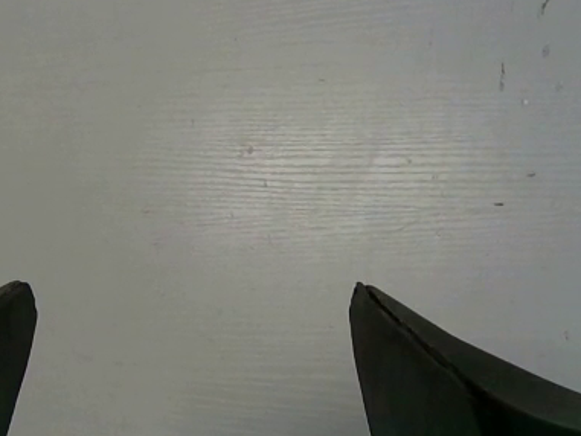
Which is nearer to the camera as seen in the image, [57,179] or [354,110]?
[354,110]

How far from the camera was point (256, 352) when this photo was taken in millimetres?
344

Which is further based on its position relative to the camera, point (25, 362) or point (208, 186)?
point (208, 186)

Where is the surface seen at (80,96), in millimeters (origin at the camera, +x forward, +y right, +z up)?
(381, -138, 80)

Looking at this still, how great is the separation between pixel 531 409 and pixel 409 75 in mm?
287

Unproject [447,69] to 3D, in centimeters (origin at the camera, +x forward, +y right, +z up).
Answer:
(33.9, 8.5, 8.1)

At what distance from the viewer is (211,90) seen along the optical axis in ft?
1.194

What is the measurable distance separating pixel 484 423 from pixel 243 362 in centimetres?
27.6

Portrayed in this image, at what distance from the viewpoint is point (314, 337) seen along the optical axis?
33.9cm

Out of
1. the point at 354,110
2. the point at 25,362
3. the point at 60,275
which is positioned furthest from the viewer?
the point at 60,275

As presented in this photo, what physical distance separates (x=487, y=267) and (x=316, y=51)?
0.504 ft

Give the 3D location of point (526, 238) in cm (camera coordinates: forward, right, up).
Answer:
(32.4, 12.1, -1.1)

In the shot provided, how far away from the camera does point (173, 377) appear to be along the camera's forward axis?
0.352 m

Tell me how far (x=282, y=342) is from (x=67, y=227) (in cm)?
15.7

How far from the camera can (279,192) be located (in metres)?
0.350

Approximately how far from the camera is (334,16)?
0.354 metres

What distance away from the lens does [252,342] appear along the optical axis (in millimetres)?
345

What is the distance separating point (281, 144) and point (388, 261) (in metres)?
0.091

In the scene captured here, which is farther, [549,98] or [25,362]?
[549,98]

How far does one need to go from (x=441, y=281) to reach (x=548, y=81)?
11.8cm

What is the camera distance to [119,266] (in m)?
0.365

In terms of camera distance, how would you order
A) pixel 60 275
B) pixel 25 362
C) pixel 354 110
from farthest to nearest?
1. pixel 60 275
2. pixel 354 110
3. pixel 25 362

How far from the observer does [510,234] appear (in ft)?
1.068
